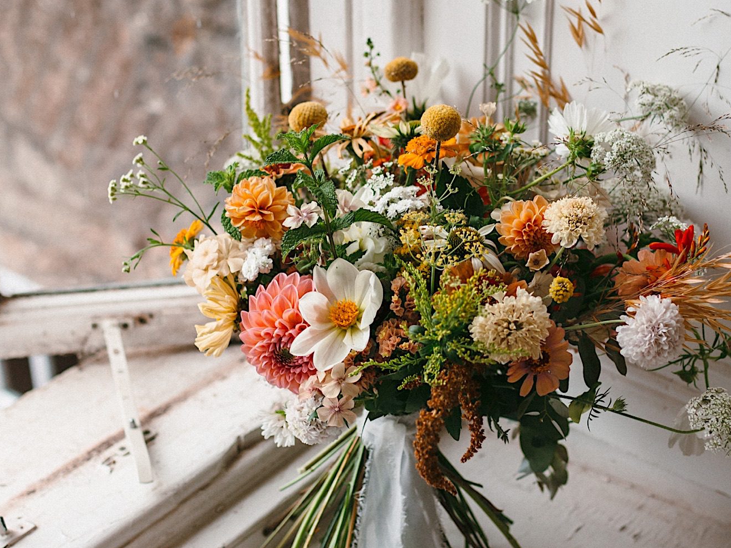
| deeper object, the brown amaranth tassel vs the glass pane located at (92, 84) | glass pane |
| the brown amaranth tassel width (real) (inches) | 1.6 |
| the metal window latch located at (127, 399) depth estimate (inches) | 41.1 |
